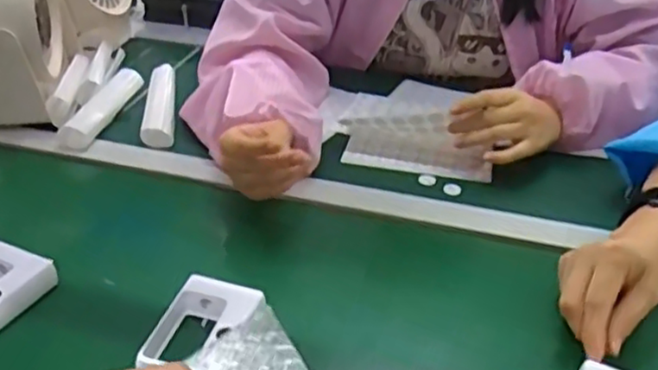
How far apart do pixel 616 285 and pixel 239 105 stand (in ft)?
1.282

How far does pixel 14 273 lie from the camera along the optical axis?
0.544 metres

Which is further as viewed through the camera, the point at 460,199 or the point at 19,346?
the point at 460,199

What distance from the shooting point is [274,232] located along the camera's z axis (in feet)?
2.410

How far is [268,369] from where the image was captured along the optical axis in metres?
0.399

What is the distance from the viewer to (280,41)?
0.809m

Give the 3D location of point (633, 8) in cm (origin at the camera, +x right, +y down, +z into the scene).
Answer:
(36.2, -21.0, 80.3)

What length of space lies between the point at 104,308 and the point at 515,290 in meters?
0.582

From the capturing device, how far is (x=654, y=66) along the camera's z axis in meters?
0.783

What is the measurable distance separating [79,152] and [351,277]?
41.6 cm

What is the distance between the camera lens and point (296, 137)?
2.231 feet

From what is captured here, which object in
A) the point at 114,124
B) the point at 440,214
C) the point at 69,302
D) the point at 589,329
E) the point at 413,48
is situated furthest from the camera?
the point at 413,48

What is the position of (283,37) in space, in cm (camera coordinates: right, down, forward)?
(-5.4, -17.7, 81.0)

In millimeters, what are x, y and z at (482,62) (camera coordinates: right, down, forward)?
(201, -160, 886)

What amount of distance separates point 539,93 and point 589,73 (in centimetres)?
5.7

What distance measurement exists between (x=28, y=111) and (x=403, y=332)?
0.575 meters

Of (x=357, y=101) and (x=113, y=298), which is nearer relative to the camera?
(x=113, y=298)

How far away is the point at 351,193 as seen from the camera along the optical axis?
2.245ft

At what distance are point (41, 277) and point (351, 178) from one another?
31.8 cm

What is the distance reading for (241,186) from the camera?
63.3 cm

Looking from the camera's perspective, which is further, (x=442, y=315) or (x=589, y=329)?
(x=442, y=315)

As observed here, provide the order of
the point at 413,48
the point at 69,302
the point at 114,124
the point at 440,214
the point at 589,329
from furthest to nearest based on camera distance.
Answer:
the point at 413,48 → the point at 114,124 → the point at 440,214 → the point at 69,302 → the point at 589,329

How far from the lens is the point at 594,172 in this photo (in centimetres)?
72.0
